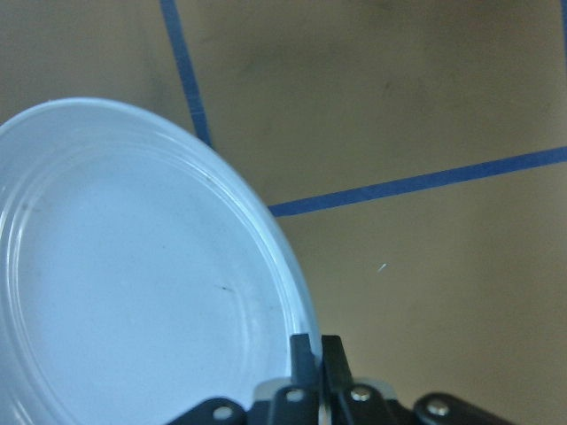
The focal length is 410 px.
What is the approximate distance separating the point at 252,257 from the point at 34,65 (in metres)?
0.21

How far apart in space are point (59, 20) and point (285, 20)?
148 millimetres

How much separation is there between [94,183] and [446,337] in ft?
0.84

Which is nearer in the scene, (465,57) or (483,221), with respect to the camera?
(465,57)

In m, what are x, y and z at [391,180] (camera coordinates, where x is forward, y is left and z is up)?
(0.276, -0.069, 0.020)

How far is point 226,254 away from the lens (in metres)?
0.20

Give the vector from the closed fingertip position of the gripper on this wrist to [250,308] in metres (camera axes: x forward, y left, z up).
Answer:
(0.041, 0.030, 0.012)

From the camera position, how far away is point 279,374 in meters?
0.19

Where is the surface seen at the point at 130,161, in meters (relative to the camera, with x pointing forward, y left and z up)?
(0.190, 0.073, 0.022)

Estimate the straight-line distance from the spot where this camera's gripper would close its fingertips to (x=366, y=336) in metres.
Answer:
0.15

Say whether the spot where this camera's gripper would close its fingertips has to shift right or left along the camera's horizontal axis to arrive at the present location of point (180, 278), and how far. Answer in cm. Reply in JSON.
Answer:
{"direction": "left", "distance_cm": 6.6}

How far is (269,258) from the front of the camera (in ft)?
0.64

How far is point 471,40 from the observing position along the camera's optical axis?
0.827ft

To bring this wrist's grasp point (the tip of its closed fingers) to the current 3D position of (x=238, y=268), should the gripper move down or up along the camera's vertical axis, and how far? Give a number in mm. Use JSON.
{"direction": "up", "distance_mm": 31}

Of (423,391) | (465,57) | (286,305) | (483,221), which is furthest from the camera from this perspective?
(423,391)

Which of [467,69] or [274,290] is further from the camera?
[467,69]

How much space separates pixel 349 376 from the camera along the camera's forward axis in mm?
126

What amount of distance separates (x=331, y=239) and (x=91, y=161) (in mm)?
161

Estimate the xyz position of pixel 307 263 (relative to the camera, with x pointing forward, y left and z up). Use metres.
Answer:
(0.293, -0.014, -0.038)

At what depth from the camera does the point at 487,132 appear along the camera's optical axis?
264mm

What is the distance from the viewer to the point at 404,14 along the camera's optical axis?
0.25 meters

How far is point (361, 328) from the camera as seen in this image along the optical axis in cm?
30.1

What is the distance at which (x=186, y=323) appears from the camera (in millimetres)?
208

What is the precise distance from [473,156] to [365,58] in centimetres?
9.5

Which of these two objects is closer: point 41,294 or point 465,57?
point 41,294

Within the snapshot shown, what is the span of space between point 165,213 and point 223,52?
124 mm

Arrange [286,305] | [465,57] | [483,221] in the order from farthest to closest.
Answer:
1. [483,221]
2. [465,57]
3. [286,305]
